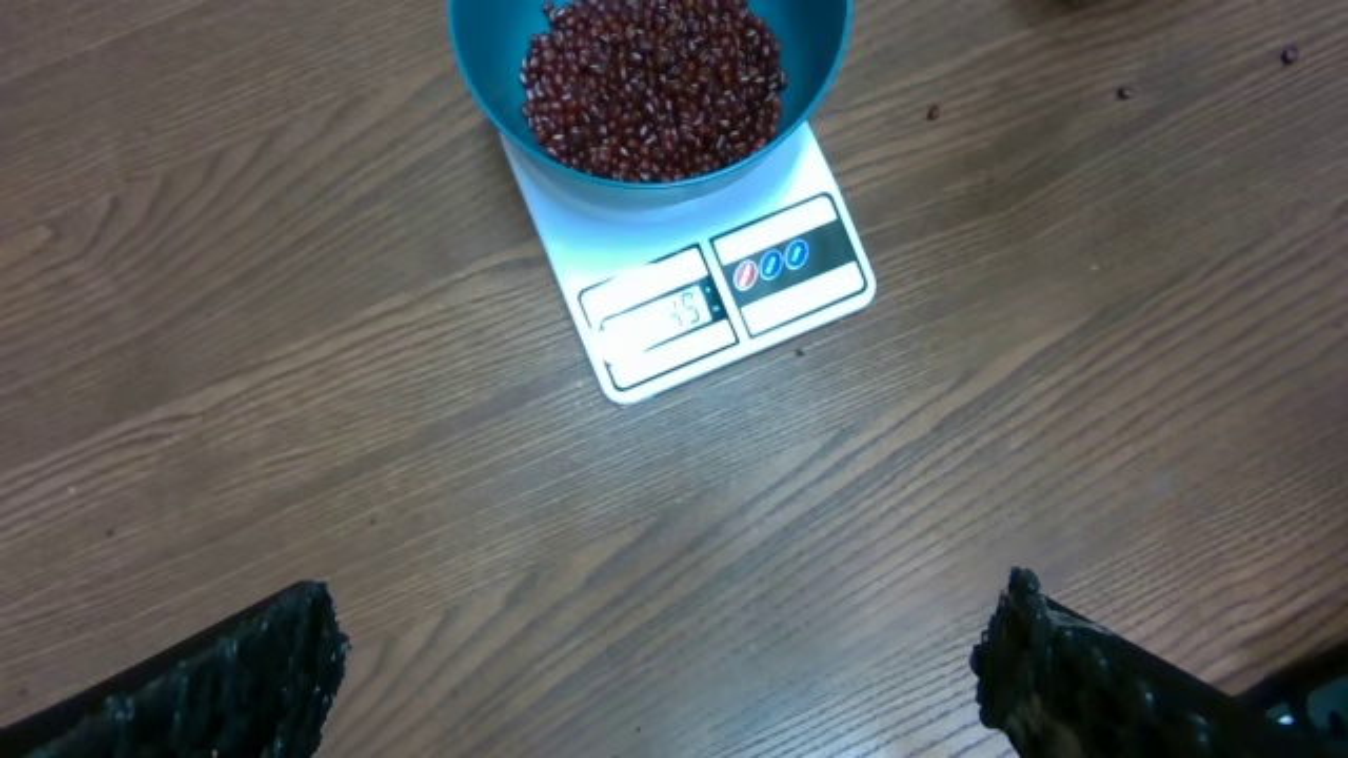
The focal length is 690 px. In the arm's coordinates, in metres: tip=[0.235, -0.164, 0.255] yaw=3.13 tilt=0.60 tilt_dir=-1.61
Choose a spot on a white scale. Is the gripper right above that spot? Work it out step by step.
White scale: pixel (700, 281)
Where the gripper would land: (666, 519)
Gap right in the image ≈ 0.017 m
Gap up in the image ≈ 0.121 m
Image right, in the arm's axes = (cos(yaw), sin(yaw)) = (cos(3.13), sin(3.13)) = (-1.000, 0.012)
Image up, in the arm's axes = (-sin(yaw), cos(yaw)) = (-0.012, -1.000)
Move = gap right × image right + gap up × image up = 0.017 × (-1.000, 0.012) + 0.121 × (-0.012, -1.000) = (-0.018, -0.121) m
Target = tip + move = (0.235, -0.164) + (-0.018, -0.121) = (0.217, -0.285) m
Length of the move = √((-0.018)² + (-0.121)²) = 0.122 m
Lined up (within 0.02 m)? 0.122 ≥ 0.02, so no
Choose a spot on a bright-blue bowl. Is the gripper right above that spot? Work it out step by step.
Bright-blue bowl: pixel (493, 55)
Where the gripper would land: (666, 519)
Gap right in the image ≈ -0.079 m
Gap up in the image ≈ 0.210 m
Image right, in the arm's axes = (cos(yaw), sin(yaw)) = (cos(3.13), sin(3.13)) = (-1.000, 0.012)
Image up, in the arm's axes = (-sin(yaw), cos(yaw)) = (-0.012, -1.000)
Move = gap right × image right + gap up × image up = -0.079 × (-1.000, 0.012) + 0.210 × (-0.012, -1.000) = (0.076, -0.211) m
Target = tip + move = (0.235, -0.164) + (0.076, -0.211) = (0.311, -0.375) m
Length of the move = √(0.076² + (-0.211)²) = 0.224 m
Lined up (within 0.02 m)? 0.224 ≥ 0.02, so no
